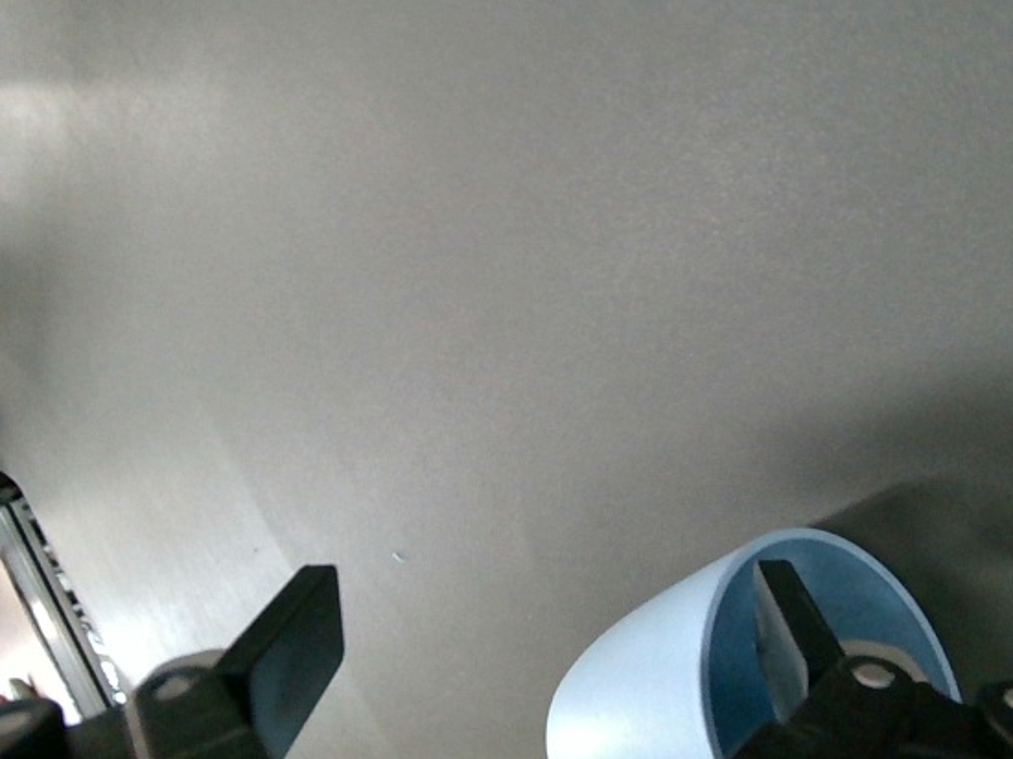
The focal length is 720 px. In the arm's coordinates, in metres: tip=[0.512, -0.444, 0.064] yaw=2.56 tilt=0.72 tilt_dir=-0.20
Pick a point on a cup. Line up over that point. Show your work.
Cup: pixel (645, 691)
Spot straight below the gripper: (712, 478)
Offset right in the image ≈ 0.021 m, after correcting for the viewing angle (in raw pixels, the point is left of the landing spot)
Offset up in the image ≈ -0.019 m
Image right, in the arm's axes = (cos(yaw), sin(yaw)) = (cos(2.56), sin(2.56)) = (-0.836, 0.549)
Image up, in the arm's axes = (-sin(yaw), cos(yaw)) = (-0.549, -0.836)
Move = offset right · image right + offset up · image up = 0.021 · (-0.836, 0.549) + (-0.019) · (-0.549, -0.836) = (-0.007, 0.027) m
Target = tip + move = (0.512, -0.444) + (-0.007, 0.027) = (0.505, -0.417) m
Length of the move = √((-0.007)² + 0.027²) = 0.028 m
Lined up to begin with (within 0.02 m)? 0.028 ≥ 0.02, so no
